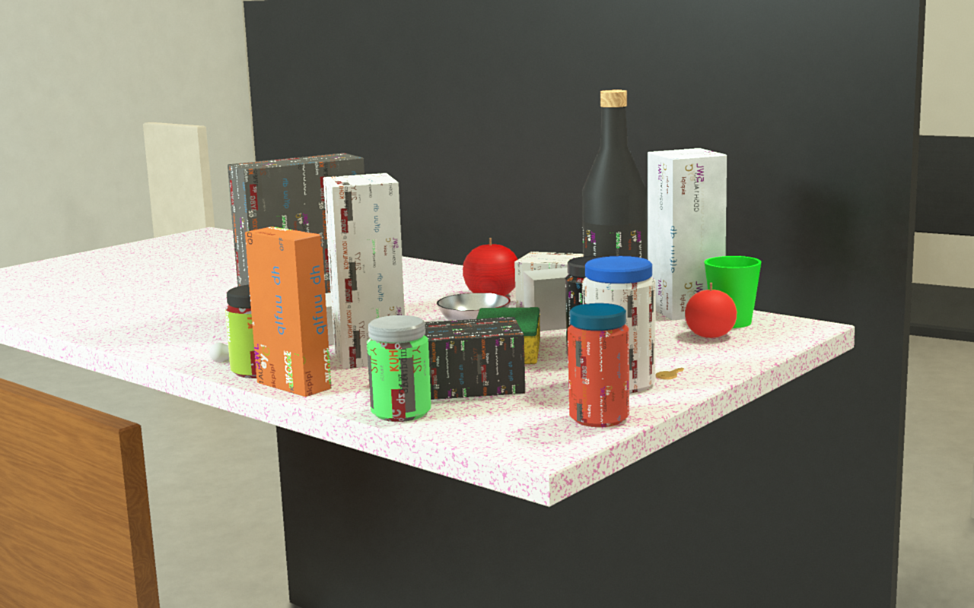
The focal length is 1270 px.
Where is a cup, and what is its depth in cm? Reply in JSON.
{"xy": [736, 283], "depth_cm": 156.7}
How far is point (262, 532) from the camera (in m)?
3.066
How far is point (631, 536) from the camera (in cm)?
205.5
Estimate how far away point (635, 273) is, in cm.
131.9
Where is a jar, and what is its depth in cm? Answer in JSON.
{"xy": [598, 365], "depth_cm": 123.0}
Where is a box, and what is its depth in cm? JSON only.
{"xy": [362, 259], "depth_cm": 144.7}
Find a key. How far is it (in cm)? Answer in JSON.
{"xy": [669, 374], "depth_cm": 140.3}
